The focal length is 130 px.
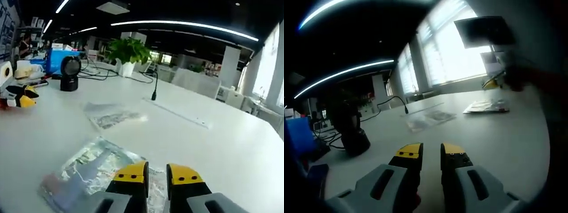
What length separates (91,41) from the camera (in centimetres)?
532.3

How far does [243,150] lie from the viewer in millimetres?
256

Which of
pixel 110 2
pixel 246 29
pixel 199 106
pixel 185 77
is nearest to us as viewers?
pixel 199 106

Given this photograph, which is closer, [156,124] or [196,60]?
[156,124]

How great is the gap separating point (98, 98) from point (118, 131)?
0.21m

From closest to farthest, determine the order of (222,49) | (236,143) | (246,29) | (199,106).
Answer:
(236,143) → (199,106) → (246,29) → (222,49)

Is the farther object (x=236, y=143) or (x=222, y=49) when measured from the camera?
(x=222, y=49)

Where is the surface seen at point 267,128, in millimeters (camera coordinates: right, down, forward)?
(685, 139, 428)

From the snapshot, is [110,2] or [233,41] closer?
[110,2]

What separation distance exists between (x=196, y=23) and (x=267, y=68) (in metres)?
2.53

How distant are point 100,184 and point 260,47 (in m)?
5.03

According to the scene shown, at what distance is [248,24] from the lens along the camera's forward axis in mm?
1791

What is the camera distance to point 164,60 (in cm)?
521.0

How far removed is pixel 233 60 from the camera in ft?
12.75

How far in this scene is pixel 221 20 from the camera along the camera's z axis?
7.642 feet

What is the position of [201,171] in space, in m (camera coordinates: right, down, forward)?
(0.107, 0.125, 0.196)

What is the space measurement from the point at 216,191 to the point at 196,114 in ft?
1.16

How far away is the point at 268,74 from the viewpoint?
1618mm

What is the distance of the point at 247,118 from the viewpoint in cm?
55.4

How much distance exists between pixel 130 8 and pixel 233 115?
14.234 feet

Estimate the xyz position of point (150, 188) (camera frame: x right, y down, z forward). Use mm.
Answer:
(7, 118, 152)

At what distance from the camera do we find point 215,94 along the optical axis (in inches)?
36.13

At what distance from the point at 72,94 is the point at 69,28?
6.71m
